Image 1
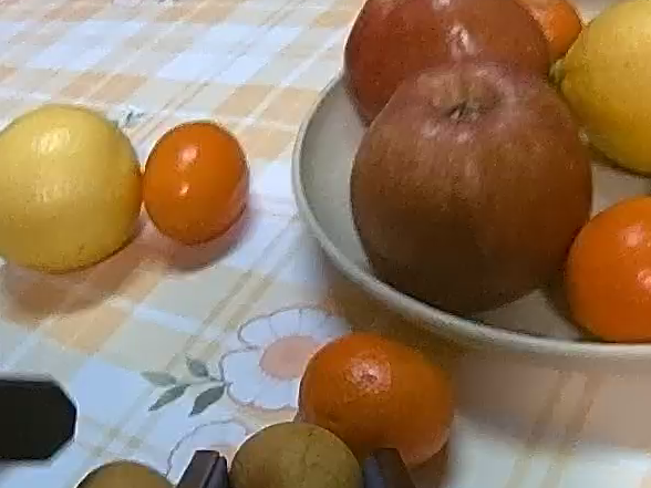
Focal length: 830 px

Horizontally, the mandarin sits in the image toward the left.
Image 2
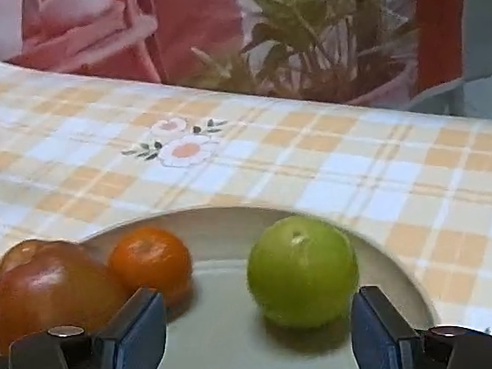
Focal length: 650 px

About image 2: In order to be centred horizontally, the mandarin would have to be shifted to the right.
